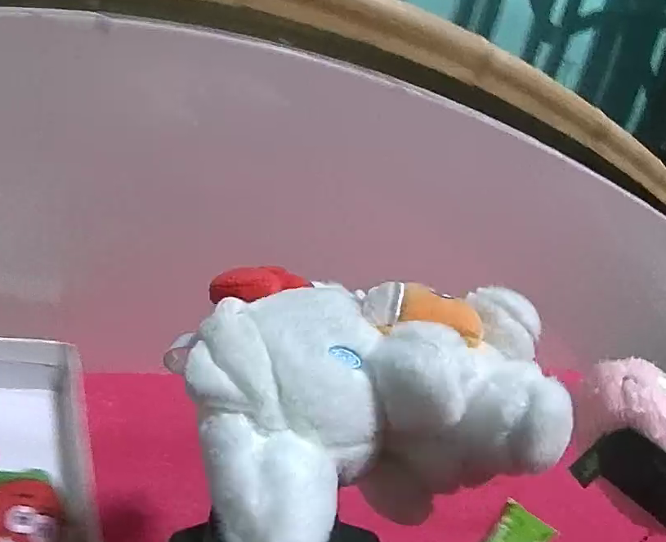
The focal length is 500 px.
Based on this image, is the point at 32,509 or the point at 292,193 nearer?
the point at 32,509

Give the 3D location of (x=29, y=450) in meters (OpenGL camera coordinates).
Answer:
(-0.187, -0.106, -0.254)

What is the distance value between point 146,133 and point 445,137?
21.5 centimetres

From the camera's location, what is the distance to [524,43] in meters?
0.63

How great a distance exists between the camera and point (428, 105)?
350mm

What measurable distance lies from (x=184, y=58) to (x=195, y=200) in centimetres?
9.4

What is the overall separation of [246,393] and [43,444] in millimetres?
243

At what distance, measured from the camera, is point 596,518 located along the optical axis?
37.5 centimetres

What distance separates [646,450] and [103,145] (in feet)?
1.01

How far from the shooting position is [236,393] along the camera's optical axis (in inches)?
4.00

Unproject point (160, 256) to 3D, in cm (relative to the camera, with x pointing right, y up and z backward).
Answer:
(-11.5, 1.2, -32.5)

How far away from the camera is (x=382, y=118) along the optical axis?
342 millimetres

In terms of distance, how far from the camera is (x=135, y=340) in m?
0.35

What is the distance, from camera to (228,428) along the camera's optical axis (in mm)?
96

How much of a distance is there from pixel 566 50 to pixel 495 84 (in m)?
0.37

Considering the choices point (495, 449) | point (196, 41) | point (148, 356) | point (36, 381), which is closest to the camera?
point (495, 449)

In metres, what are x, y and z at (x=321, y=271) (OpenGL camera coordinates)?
(-0.009, 0.000, -0.384)

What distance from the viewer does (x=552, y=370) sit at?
1.956ft

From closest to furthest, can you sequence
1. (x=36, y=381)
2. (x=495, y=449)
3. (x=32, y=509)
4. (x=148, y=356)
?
1. (x=495, y=449)
2. (x=32, y=509)
3. (x=36, y=381)
4. (x=148, y=356)

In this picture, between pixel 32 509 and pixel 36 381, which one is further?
pixel 36 381

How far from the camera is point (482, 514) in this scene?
13.48 inches

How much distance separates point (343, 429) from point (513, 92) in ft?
1.36

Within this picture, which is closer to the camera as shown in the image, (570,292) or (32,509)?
(32,509)
